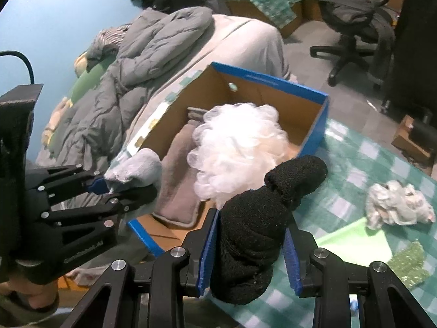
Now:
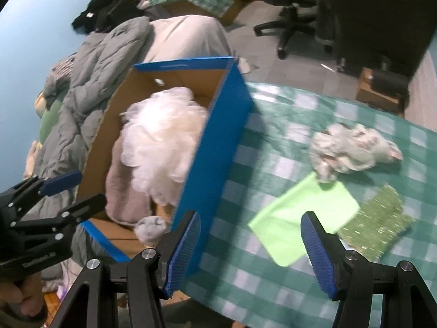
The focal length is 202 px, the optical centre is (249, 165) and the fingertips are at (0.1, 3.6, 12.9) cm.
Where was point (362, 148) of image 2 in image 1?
[409, 207]
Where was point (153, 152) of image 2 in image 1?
[239, 168]
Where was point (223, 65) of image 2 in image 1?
[320, 101]
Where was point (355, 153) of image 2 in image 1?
[403, 210]
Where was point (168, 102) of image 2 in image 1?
[259, 120]
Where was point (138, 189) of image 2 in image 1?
[200, 194]
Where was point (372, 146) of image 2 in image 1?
[417, 207]
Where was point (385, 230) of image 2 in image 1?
[407, 279]
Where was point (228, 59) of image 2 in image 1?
[325, 96]
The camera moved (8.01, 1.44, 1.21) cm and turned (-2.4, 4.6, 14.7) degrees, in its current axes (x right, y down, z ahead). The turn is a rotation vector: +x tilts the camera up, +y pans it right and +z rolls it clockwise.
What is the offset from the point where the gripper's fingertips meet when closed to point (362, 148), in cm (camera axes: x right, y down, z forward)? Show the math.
Same point in image 1: (409, 207)
Lens distortion: too large to triangulate
Depth ≈ 23.5 cm
Right of the camera ≈ 15.0 cm
Down from the camera ≈ -2.2 cm
Offset = (right, down, depth) - fingertips = (15.0, -2.2, 23.5) - (0.1, 3.6, 12.9) = (14.9, -5.8, 10.6) cm
Between the fingers? no
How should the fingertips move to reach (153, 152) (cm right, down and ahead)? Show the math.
Same point in image 1: (239, 168)
Lens distortion: too large to triangulate
Depth ≈ 20.9 cm
Right of the camera ≈ -10.8 cm
Down from the camera ≈ -1.4 cm
Offset = (right, down, depth) - fingertips = (-10.8, -1.4, 20.9) - (0.1, 3.6, 12.9) = (-10.9, -5.0, 8.0) cm
Between the fingers? no
